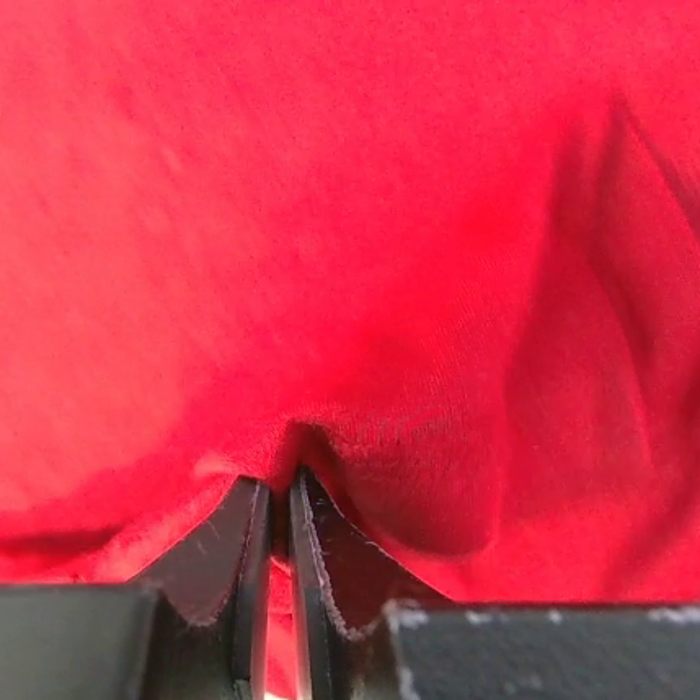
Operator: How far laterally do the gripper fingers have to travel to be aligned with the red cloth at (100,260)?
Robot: Left: 6.3 cm.
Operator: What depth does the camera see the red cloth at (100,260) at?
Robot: 22.1 cm.
